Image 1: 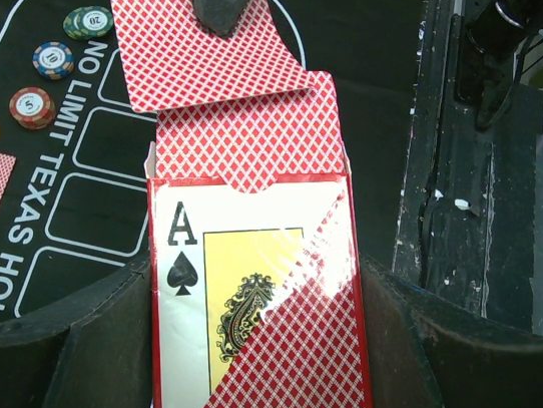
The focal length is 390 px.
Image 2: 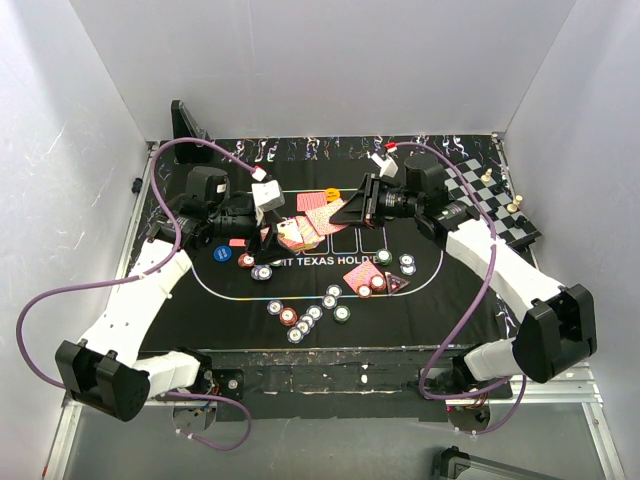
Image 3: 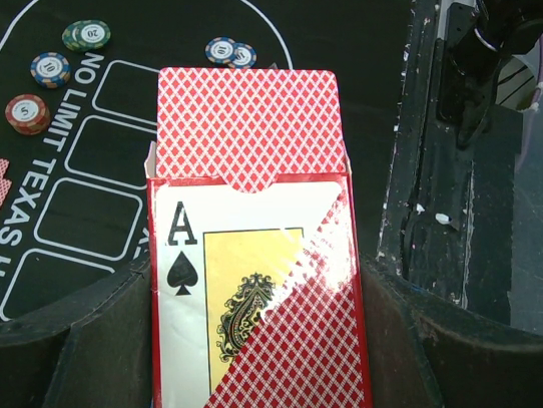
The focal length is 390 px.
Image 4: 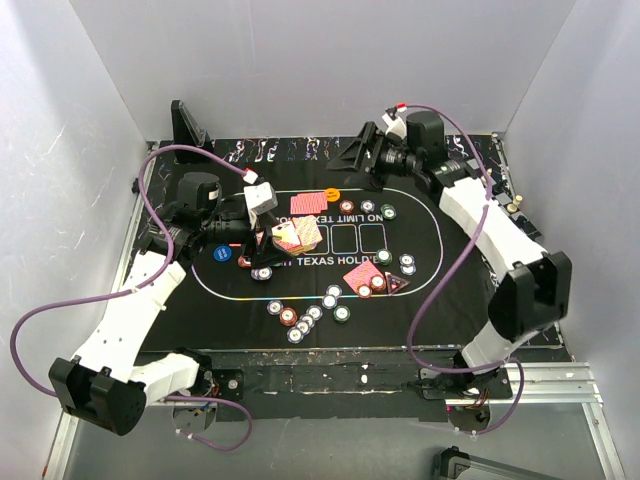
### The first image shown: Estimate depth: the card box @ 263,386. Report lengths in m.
About 0.112 m

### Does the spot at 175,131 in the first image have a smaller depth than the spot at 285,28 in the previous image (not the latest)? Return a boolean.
True

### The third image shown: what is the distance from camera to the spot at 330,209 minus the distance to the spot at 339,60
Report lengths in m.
About -0.384 m

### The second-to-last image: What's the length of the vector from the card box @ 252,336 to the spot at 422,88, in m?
About 0.491 m

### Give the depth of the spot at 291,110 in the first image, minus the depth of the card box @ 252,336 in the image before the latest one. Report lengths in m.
0.024 m

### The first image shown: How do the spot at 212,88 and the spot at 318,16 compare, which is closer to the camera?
The spot at 212,88

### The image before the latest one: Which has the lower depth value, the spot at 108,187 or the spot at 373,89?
The spot at 108,187

